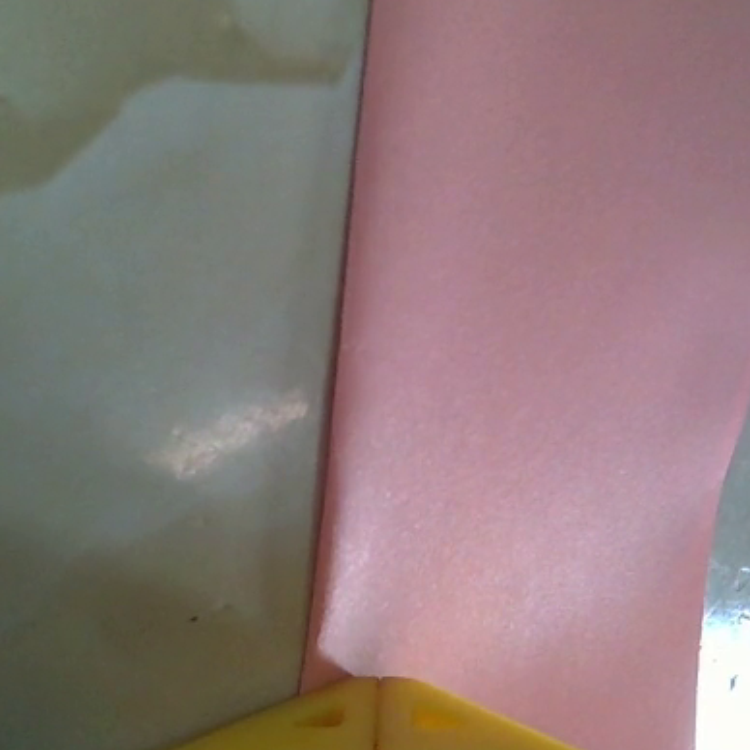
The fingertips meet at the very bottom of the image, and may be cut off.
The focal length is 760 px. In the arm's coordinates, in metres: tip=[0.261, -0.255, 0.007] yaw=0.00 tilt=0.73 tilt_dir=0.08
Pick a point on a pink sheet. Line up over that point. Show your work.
Pink sheet: at (592, 145)
Going straight down, the gripper lands at: (372, 719)
Offset right in the picture ≈ 0.032 m
Offset up in the picture ≈ 0.066 m
Picture right, in the arm's axes = (cos(yaw), sin(yaw)) = (cos(0.00), sin(0.00)) = (1.000, 0.000)
Picture up, in the arm's axes = (-sin(yaw), cos(yaw)) = (0.000, 1.000)
Move = offset right × picture right + offset up × picture up = 0.032 × (1.000, 0.000) + 0.066 × (0.000, 1.000) = (0.032, 0.066) m
Target = tip + move = (0.261, -0.255) + (0.032, 0.066) = (0.293, -0.189) m
Length of the move = √(0.032² + 0.066²) = 0.073 m
Lined up to begin with (within 0.02 m)? 0.073 ≥ 0.02, so no
